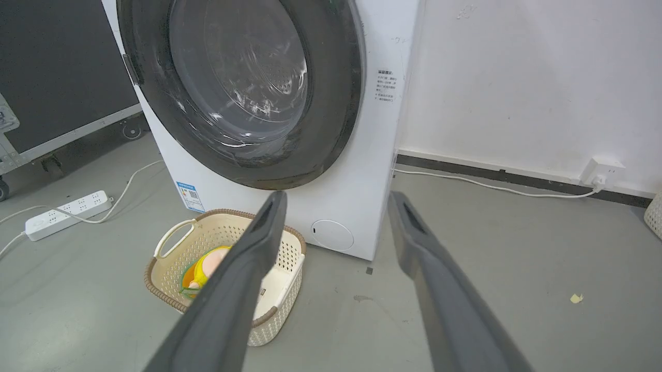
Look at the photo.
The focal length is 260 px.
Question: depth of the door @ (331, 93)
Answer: 39.0 cm.

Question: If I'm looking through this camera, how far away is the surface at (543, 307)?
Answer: 58.1 cm.

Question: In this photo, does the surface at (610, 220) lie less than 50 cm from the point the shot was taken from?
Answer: No.

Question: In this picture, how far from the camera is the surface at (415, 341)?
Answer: 53.3 cm.

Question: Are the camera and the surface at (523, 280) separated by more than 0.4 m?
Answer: Yes.

